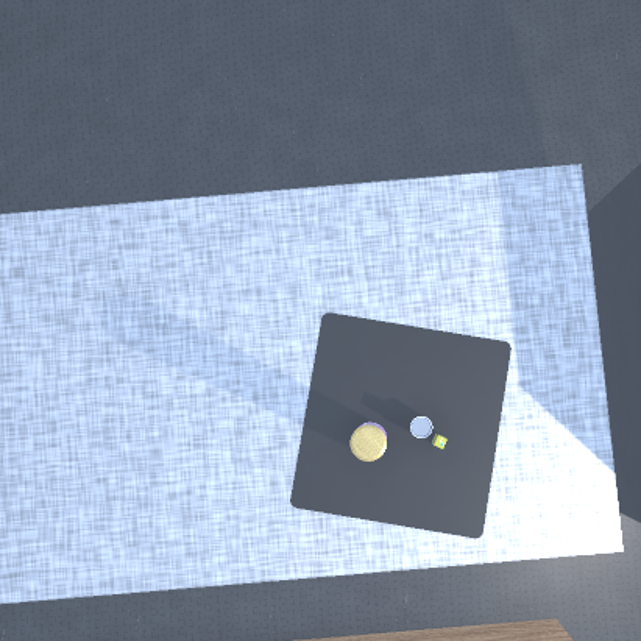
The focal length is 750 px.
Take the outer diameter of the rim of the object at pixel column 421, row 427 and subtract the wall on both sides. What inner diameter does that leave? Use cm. 3.3 centimetres
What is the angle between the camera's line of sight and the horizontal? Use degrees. 82°
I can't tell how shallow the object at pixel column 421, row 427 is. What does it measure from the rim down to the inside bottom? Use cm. 2.0 centimetres
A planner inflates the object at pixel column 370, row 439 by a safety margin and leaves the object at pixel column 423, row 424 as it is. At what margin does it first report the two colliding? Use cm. 4.0 centimetres
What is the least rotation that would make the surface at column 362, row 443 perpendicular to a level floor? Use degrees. 89°
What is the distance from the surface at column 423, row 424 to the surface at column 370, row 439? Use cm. 15.3 centimetres
